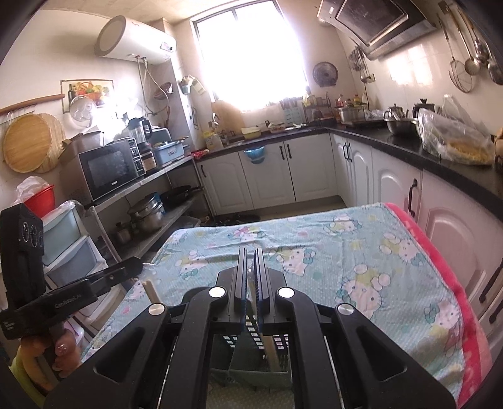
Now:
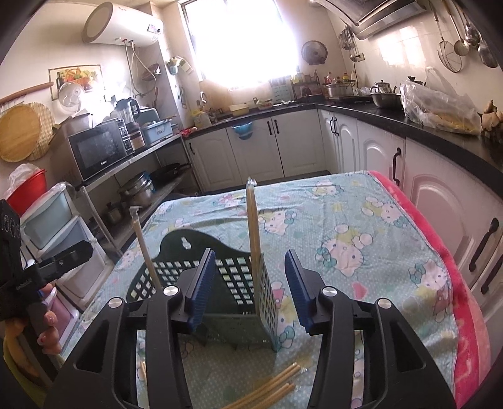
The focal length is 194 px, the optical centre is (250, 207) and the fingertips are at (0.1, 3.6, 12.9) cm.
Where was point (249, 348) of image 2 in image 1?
[270, 390]
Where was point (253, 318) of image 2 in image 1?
[281, 374]
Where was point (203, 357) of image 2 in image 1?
[222, 398]
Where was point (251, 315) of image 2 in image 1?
[277, 372]
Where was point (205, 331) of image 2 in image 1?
[225, 375]
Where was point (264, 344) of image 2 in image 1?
[285, 387]
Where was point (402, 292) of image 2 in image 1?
[417, 332]
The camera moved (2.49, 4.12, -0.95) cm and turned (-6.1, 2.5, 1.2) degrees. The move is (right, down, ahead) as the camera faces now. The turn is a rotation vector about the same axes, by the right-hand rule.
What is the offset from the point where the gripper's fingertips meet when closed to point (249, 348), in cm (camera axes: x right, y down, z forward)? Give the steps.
Match in image 1: (270, 390)
Lens distortion: too large to triangulate
Estimated depth ≈ 21.2 cm
Right of the camera ≈ 0.0 cm
Down from the camera ≈ 19.2 cm
From the fingertips = (right, down, depth) - fingertips = (0.0, 19.2, 21.2) - (0.1, 3.6, 12.9) = (-0.1, 15.6, 8.3) cm
Between the fingers? no
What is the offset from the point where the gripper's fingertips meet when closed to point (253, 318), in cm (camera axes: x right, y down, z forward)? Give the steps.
Match in image 1: (281, 374)
Lens distortion: too large to triangulate
Estimated depth ≈ 15.5 cm
Right of the camera ≈ 0.3 cm
Down from the camera ≈ 10.1 cm
From the fingertips = (right, down, depth) - fingertips = (0.3, 10.1, 15.5) - (0.1, 3.6, 12.9) = (0.2, 6.5, 2.6) cm
Between the fingers? no
